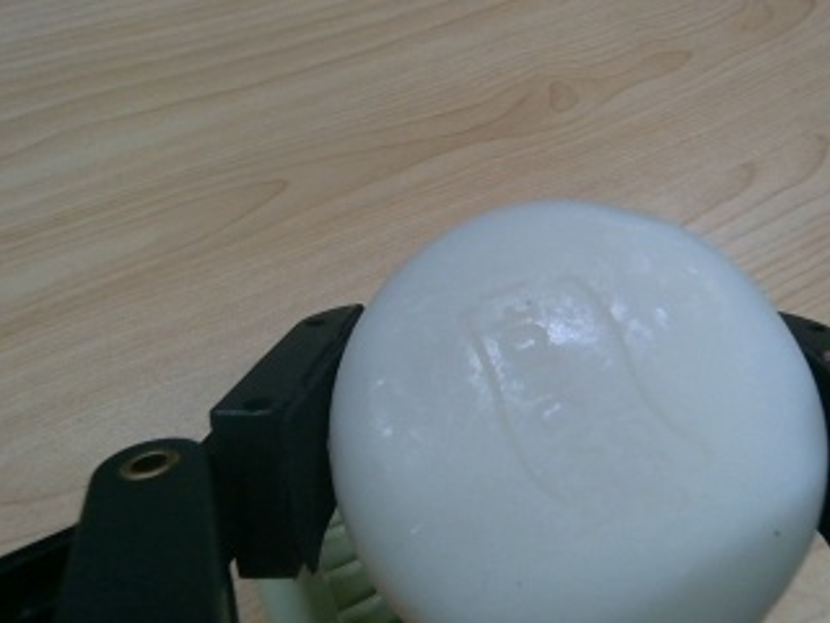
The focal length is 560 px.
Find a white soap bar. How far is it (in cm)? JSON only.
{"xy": [579, 434], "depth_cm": 6.6}
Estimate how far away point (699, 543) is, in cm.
6.2
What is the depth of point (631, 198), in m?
0.19
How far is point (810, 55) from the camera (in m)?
0.22
